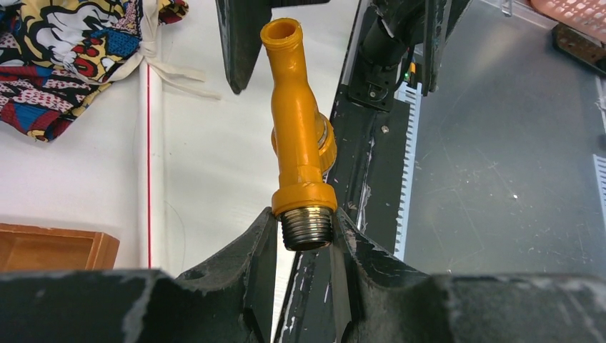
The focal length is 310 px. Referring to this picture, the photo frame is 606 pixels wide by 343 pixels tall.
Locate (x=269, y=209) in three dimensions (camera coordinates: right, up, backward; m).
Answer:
(-0.017, -0.016, -0.135)

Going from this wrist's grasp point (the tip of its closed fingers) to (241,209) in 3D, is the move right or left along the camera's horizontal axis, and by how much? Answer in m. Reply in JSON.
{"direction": "left", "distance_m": 0.074}

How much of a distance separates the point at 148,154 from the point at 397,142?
31.7 cm

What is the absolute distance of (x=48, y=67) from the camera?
0.334m

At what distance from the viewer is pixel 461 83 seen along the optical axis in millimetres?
515

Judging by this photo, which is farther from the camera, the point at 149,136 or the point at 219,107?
the point at 219,107

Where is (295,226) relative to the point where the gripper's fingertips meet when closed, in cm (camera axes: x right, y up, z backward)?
(-0.3, -0.2, 3.2)

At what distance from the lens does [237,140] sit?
38.2 centimetres

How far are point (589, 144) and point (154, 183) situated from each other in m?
0.693

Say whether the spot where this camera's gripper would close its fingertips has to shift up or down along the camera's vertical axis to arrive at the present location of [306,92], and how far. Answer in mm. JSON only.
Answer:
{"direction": "up", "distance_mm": 55}

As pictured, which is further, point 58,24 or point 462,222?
point 462,222

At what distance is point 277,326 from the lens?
32.1cm

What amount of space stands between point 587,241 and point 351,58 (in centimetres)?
44.9

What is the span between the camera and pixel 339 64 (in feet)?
1.524

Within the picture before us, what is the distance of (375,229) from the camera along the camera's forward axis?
0.383m

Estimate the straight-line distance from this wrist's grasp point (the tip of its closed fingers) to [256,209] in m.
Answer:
0.218

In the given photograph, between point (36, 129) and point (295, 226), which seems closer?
point (295, 226)

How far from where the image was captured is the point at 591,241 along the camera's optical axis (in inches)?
18.14

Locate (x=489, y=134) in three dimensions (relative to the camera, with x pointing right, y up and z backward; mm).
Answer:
(290, 60, -489)

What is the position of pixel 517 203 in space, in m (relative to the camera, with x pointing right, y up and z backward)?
(0.310, -0.046, -0.452)

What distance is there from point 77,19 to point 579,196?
734 millimetres

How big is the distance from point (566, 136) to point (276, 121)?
1.998 ft

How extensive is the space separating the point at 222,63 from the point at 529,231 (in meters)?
0.491

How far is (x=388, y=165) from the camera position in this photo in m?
0.421

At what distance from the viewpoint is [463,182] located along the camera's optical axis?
0.442 meters

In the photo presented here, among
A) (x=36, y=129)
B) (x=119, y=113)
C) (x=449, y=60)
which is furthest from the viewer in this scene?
(x=449, y=60)

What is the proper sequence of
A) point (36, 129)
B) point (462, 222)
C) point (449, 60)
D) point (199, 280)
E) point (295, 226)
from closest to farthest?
point (199, 280), point (295, 226), point (36, 129), point (462, 222), point (449, 60)
